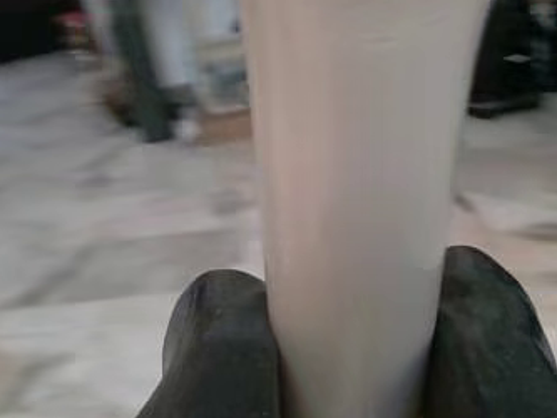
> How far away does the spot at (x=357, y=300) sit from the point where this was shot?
7.2 cm
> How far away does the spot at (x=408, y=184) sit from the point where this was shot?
6.7 cm
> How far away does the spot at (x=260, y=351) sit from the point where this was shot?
7.5 cm
